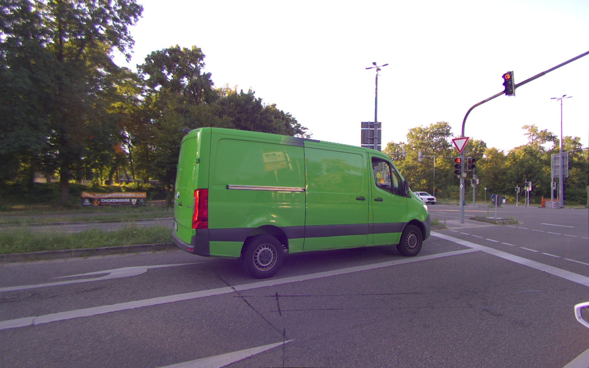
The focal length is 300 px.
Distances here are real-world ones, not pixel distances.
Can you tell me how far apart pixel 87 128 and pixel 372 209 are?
825 inches

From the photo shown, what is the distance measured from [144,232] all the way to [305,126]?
61.6 metres

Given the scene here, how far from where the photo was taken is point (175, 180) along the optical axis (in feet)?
17.1

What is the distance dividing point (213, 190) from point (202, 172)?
302 mm

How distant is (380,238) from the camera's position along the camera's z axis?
6.34 metres

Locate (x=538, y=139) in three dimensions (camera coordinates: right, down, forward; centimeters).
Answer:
(6305, -1175, 7888)

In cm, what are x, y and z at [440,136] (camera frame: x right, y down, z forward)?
(3710, -1234, 7826)

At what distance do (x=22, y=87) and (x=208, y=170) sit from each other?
16087 millimetres

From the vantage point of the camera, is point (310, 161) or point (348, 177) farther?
point (348, 177)

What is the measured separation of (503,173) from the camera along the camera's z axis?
6196cm

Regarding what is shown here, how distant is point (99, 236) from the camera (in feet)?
22.2

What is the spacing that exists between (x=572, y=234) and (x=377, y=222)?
8743mm

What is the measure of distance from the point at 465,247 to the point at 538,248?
6.09ft

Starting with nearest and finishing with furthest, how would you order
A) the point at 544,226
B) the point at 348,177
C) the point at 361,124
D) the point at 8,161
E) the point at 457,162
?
the point at 348,177
the point at 544,226
the point at 8,161
the point at 361,124
the point at 457,162

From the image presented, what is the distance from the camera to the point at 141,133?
140 feet

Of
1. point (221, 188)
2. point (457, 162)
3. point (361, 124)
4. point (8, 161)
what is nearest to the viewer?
point (221, 188)

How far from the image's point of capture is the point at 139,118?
4565 centimetres

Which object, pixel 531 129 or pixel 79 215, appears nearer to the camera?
pixel 79 215

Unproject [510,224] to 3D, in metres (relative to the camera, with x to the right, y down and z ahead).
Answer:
(9.13, 1.59, 12.89)

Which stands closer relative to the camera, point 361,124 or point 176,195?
point 176,195

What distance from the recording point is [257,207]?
4.83 metres

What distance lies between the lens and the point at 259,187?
495 cm

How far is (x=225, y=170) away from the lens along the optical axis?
4.64 metres
